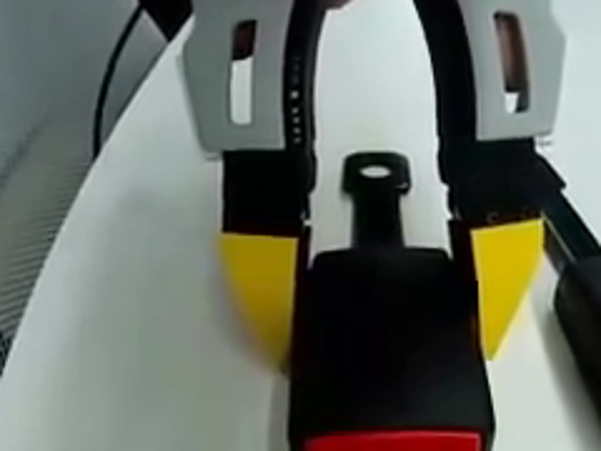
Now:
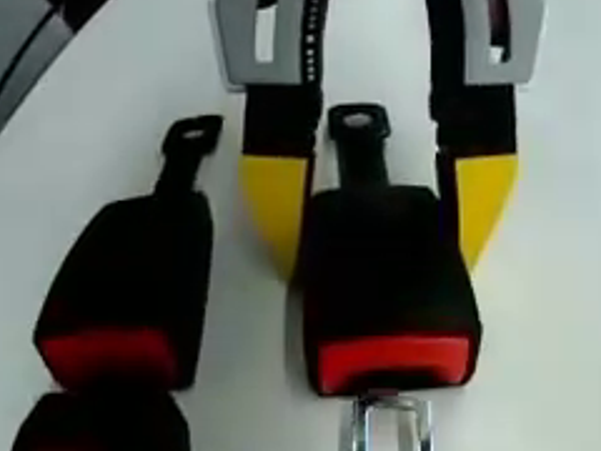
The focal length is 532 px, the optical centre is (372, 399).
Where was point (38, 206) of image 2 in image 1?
[191, 229]
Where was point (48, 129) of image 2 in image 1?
[176, 138]
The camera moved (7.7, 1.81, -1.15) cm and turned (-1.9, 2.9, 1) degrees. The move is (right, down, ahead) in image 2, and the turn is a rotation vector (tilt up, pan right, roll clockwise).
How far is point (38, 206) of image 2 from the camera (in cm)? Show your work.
Match in image 1: (191, 229)
Lens distortion: too large to triangulate
Depth by eye ≈ 21.5 cm
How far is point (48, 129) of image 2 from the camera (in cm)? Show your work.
Match in image 1: (176, 138)
Lens distortion: too large to triangulate
Depth by eye ≈ 25.0 cm
